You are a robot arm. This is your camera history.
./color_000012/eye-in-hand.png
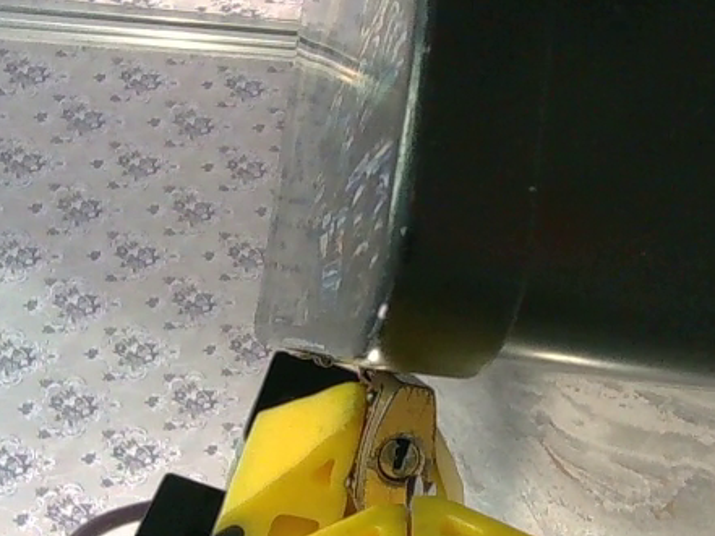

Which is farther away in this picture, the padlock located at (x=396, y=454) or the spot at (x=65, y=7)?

spot at (x=65, y=7)

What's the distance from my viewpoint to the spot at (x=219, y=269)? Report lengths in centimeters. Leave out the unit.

78.7

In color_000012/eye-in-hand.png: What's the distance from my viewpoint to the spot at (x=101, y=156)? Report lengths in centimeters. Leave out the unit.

79.6

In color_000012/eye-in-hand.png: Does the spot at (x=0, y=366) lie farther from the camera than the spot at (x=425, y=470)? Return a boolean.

true

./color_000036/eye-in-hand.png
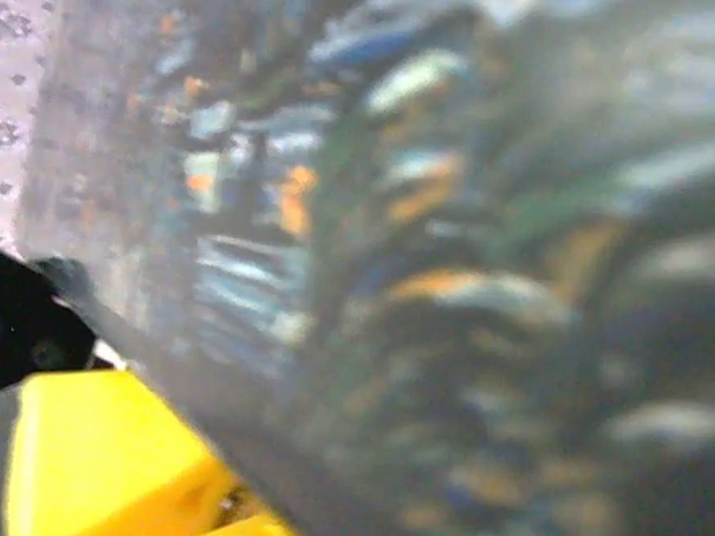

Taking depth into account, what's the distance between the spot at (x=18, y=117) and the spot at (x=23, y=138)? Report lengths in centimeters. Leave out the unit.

2.2

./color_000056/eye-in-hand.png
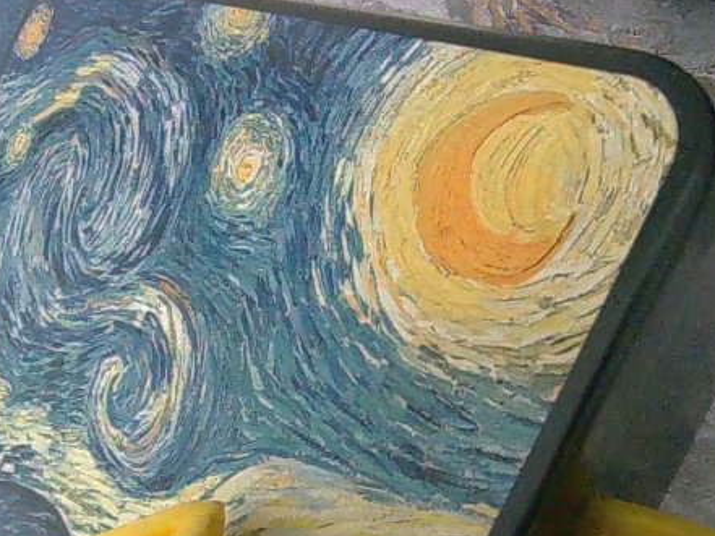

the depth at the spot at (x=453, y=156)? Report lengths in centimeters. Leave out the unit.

9.1

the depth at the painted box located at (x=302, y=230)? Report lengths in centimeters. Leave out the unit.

10.2

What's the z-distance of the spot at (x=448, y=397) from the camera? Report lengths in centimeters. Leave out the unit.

8.2

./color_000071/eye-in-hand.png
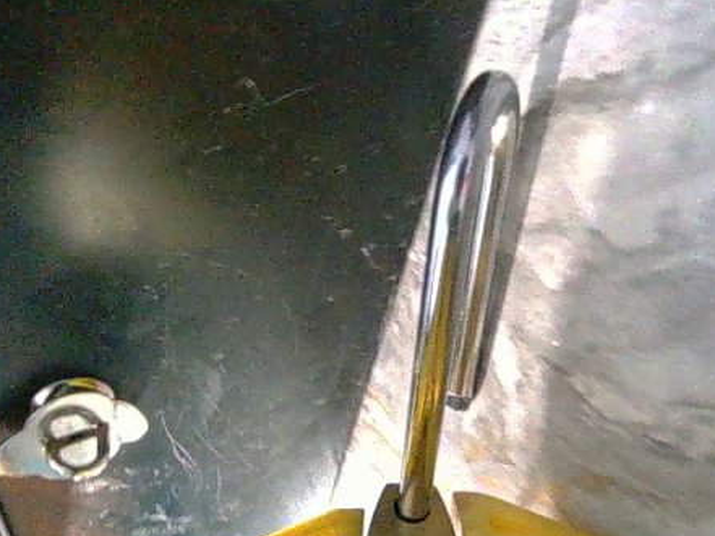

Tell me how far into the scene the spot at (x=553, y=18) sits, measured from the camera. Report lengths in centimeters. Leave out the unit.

7.2

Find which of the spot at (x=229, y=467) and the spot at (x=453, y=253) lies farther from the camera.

spot at (x=229, y=467)

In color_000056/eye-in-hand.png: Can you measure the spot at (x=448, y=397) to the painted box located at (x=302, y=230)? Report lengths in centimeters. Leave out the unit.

3.7

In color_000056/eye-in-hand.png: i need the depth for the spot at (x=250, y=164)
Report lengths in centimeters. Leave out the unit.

11.2

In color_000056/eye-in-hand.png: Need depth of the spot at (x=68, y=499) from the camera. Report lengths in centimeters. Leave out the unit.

11.6

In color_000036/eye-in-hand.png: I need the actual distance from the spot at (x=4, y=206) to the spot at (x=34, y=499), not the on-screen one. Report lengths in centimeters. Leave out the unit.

66.4

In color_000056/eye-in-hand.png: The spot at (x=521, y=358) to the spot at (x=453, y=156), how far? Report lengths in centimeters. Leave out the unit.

3.1

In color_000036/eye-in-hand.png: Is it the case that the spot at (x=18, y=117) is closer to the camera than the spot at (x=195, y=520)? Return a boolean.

false

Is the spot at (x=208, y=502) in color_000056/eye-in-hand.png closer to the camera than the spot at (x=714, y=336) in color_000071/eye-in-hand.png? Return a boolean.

false

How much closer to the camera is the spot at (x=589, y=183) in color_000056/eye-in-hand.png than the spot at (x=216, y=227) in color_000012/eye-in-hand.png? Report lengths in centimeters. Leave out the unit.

72.2

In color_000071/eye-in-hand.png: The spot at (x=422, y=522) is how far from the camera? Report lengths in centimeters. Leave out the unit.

8.4

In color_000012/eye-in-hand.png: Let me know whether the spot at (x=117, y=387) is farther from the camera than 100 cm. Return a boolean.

false

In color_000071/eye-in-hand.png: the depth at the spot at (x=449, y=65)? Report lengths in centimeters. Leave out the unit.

8.9

